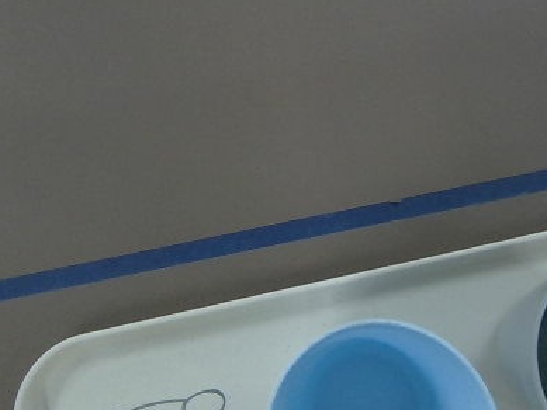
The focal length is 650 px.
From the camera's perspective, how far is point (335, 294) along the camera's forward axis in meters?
0.300

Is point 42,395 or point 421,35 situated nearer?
point 42,395

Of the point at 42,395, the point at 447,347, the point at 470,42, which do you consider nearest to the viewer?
the point at 447,347

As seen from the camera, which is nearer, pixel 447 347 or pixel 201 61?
pixel 447 347

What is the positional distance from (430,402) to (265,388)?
73 millimetres

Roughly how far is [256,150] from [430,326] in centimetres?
11.7

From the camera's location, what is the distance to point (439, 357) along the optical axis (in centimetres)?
23.5

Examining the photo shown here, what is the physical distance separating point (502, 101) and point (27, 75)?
23.9 centimetres

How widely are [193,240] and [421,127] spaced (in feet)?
0.406

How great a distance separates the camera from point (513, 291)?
11.71 inches

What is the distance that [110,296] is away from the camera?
0.313m

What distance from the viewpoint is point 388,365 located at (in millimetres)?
294

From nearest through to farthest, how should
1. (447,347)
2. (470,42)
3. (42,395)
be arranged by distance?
(447,347) → (42,395) → (470,42)

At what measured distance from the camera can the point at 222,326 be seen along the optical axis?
0.992 feet

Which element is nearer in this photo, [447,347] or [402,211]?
[447,347]

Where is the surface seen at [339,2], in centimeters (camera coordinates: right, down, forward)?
(3.4, -10.5, 33.3)

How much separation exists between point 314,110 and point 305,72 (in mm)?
21

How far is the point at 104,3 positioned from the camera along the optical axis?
0.341m

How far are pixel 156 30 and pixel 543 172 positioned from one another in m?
0.206

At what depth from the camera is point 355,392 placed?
0.962ft

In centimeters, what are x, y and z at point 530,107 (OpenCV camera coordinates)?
(12.7, -4.8, 31.5)

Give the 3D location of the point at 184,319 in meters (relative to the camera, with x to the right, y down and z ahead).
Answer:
(-0.039, 0.051, 0.297)

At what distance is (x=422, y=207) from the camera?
0.310 m
